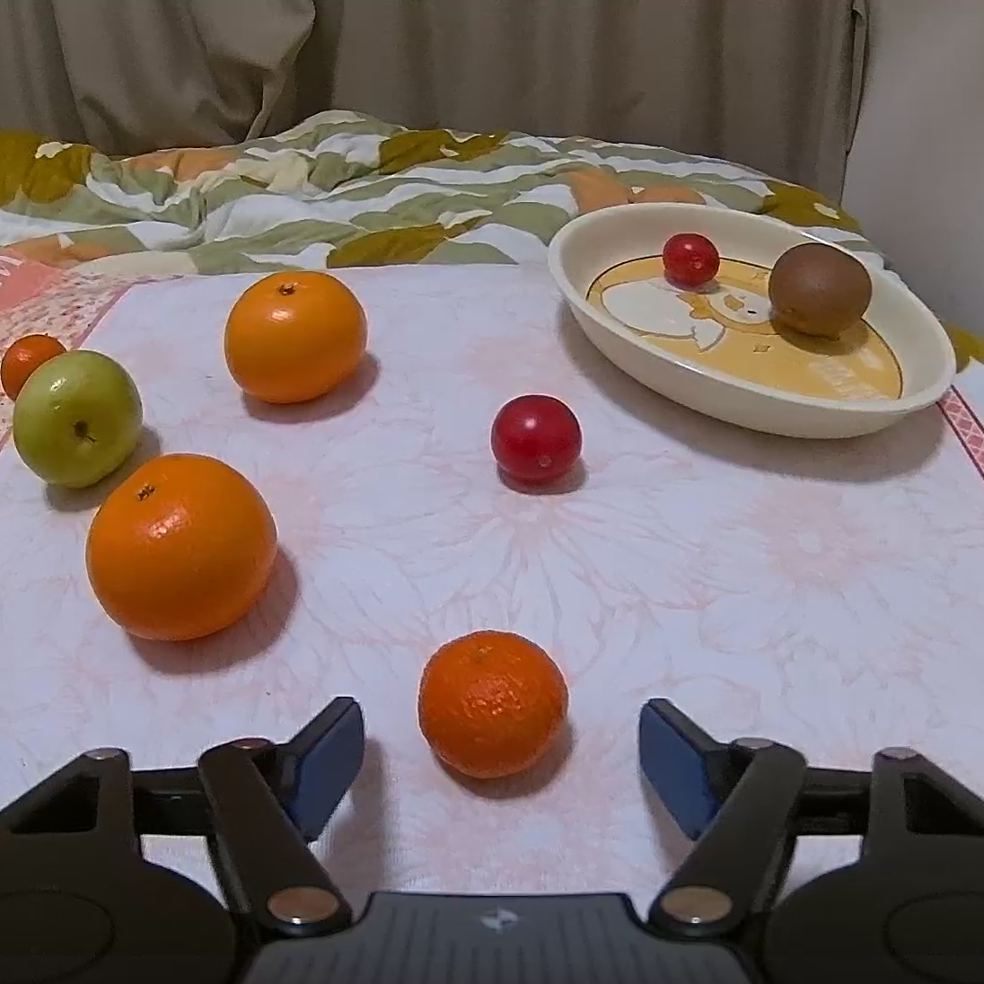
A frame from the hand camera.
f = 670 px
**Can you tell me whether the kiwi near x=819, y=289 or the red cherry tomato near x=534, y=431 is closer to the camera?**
Between the kiwi near x=819, y=289 and the red cherry tomato near x=534, y=431, the one more in the foreground is the red cherry tomato.

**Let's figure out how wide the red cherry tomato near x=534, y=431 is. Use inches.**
The estimated width of the red cherry tomato near x=534, y=431 is 1.2 in.

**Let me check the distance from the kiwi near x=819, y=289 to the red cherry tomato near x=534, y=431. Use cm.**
The segment joining the kiwi near x=819, y=289 and the red cherry tomato near x=534, y=431 has a length of 17.6 cm.

